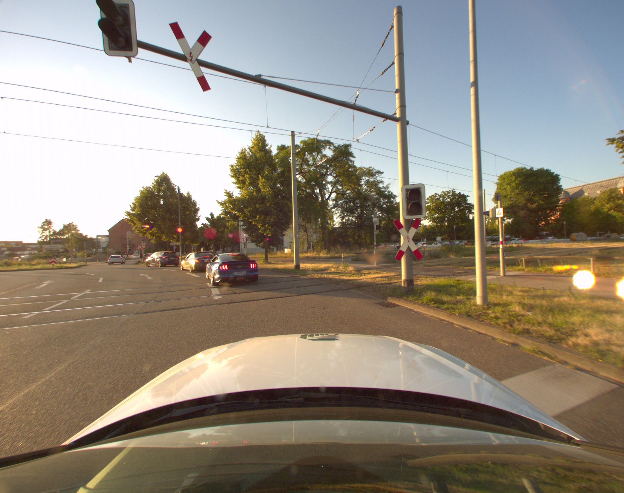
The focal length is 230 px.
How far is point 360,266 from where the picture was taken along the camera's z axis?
16.1 metres

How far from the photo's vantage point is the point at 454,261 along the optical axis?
17500mm

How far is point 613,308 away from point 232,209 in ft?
62.6

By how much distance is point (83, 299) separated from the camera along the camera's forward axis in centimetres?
759

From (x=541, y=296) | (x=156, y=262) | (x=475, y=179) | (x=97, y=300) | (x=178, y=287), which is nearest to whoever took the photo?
(x=475, y=179)

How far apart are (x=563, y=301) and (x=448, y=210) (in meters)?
71.2

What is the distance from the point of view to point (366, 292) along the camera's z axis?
7562mm

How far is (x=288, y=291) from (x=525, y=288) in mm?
7159

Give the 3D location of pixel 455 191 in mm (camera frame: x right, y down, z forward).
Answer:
(41087, -15525, 68799)

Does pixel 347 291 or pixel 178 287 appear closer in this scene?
pixel 347 291

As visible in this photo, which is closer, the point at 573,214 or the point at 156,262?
the point at 156,262

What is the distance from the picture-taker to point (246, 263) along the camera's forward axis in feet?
30.7

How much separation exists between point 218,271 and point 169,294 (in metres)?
1.78

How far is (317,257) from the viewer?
25.7 m

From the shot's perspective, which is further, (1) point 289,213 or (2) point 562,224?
(2) point 562,224

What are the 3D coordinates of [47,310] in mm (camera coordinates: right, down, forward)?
(-7302, 1754, 6330)

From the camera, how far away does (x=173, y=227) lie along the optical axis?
101 ft

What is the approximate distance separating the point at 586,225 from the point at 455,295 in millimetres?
97474

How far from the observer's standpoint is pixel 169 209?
30139mm

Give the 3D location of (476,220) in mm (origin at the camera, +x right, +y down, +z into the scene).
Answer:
(3638, -560, 5319)

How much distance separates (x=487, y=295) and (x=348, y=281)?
15.9ft

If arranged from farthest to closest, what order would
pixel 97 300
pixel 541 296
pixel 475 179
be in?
pixel 97 300 → pixel 541 296 → pixel 475 179

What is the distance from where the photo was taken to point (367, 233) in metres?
32.9
